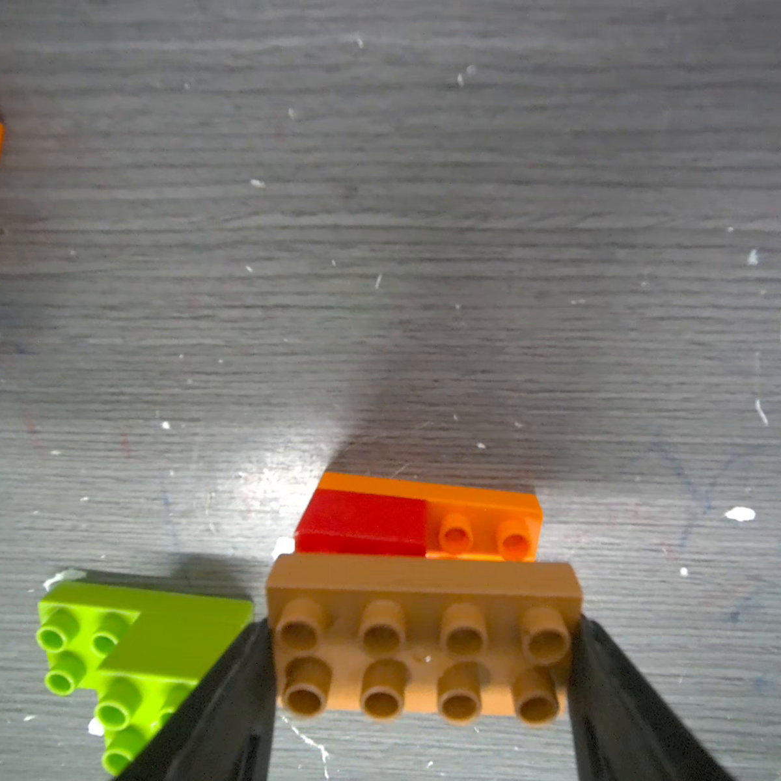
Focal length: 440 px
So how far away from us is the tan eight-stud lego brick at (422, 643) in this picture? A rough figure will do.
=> 9 cm.
